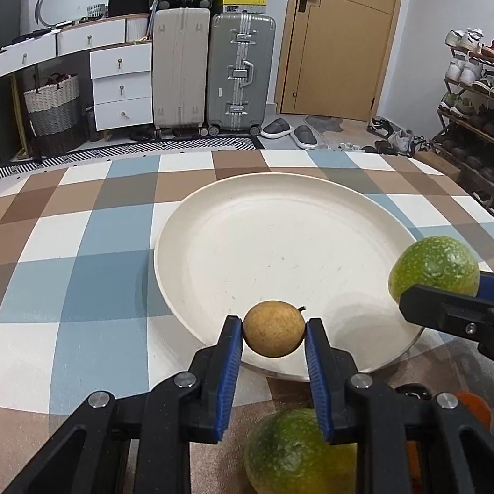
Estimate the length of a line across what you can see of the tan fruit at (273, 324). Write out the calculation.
True span ~ 2.5 cm
Opposite edges: (273, 300), (273, 357)
Span in pixels = 357 - 300 = 57 px
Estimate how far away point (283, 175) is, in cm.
31.3
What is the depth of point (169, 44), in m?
1.306
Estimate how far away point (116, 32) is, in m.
1.131
